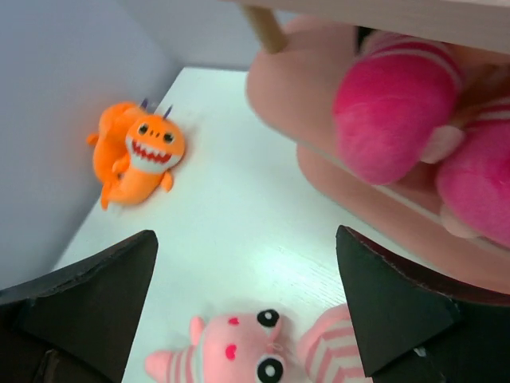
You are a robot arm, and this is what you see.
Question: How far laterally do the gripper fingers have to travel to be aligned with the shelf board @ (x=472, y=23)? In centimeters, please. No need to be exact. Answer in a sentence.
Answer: Taken left-right from the claw, the shelf board @ (x=472, y=23) is located 7 cm right.

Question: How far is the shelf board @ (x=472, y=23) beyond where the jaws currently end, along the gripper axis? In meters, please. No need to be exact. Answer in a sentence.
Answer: The forward distance from the fingertips along the gripper's pointing direction to the shelf board @ (x=472, y=23) is 0.02 m.

